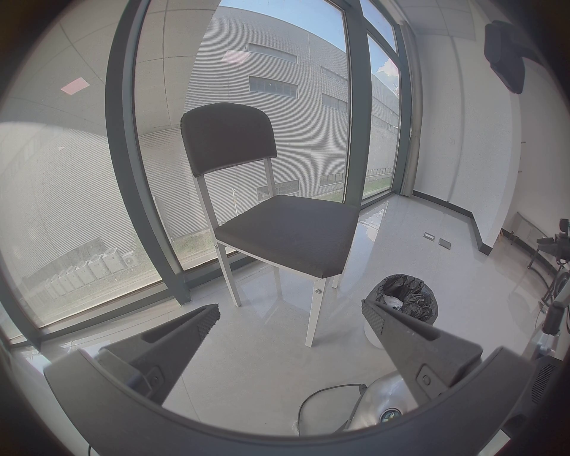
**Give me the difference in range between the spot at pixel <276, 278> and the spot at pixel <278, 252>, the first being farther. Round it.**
48 cm

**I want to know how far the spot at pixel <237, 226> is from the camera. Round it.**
42 cm

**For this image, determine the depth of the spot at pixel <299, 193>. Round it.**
107 cm

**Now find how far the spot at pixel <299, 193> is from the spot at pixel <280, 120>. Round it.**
49 cm

